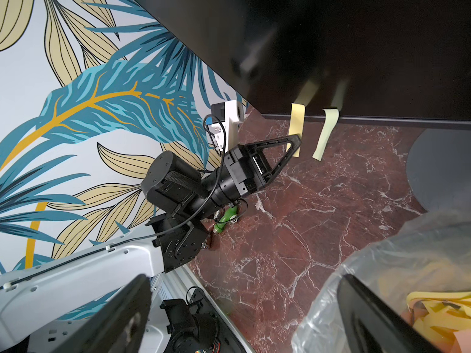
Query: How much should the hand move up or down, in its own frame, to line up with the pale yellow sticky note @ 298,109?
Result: up 2.5 centimetres
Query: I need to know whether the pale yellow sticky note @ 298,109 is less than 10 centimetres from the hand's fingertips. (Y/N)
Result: N
